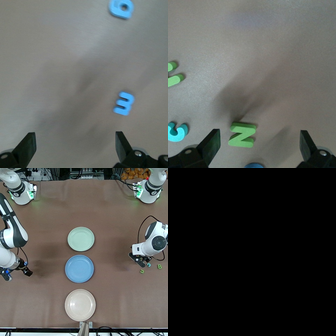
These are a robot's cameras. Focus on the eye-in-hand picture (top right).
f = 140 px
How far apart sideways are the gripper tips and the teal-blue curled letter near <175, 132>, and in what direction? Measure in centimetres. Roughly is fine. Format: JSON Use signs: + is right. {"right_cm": -11}
